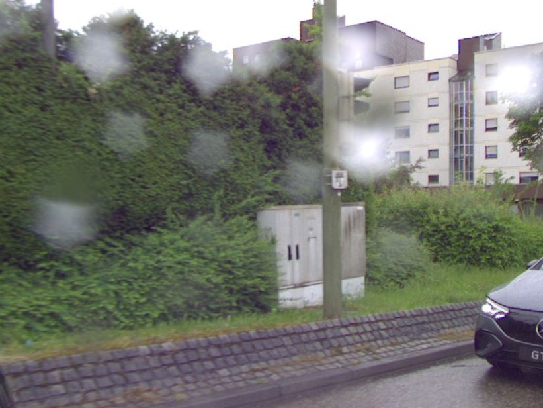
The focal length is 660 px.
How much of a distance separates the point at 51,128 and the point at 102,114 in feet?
2.70

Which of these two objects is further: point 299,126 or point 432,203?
point 432,203

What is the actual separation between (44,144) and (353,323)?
387 centimetres

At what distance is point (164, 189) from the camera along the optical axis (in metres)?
7.97

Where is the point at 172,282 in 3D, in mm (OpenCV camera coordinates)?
(-1091, 824, 7121)

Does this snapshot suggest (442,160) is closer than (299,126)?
No

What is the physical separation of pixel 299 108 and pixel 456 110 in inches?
2478

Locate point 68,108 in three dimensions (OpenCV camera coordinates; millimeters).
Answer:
(-2196, -984, 7023)

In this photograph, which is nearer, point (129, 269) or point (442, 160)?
point (129, 269)

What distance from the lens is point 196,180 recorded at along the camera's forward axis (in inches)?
329

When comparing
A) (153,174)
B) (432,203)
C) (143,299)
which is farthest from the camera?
(432,203)

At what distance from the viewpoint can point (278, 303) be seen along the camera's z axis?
8.38 meters

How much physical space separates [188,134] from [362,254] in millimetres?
3512

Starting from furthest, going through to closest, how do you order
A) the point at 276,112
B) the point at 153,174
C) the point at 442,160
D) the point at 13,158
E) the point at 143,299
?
the point at 442,160 → the point at 276,112 → the point at 153,174 → the point at 143,299 → the point at 13,158

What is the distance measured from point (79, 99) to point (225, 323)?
113 inches

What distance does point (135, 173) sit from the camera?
7.64m

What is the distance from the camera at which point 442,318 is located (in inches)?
337

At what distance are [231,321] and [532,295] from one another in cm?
304

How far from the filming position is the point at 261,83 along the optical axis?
10.2 metres

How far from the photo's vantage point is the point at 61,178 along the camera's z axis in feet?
21.8

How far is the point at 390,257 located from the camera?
1113cm

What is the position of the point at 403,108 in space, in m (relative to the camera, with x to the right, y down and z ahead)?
(15.53, -10.86, 78.85)

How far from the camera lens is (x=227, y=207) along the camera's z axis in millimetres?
8704
